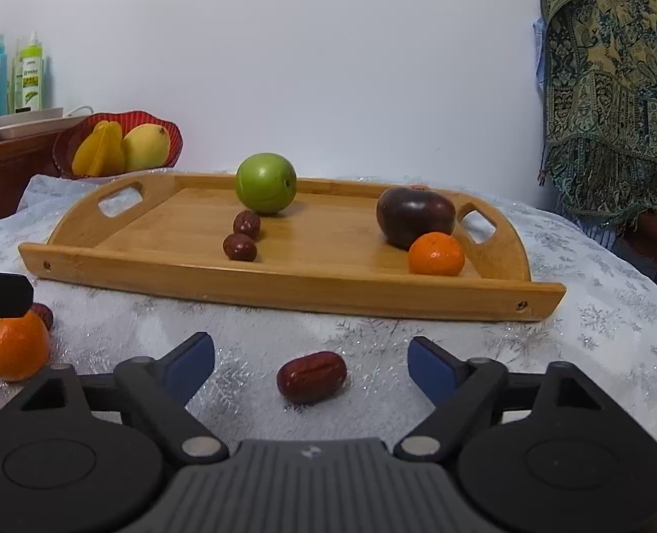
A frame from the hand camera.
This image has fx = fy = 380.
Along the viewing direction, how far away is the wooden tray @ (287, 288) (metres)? 0.213 meters
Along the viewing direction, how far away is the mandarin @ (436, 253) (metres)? 0.230 meters
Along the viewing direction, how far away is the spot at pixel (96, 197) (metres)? 0.293 meters
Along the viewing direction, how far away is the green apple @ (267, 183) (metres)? 0.328 meters
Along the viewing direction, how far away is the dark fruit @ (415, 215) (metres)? 0.277 meters
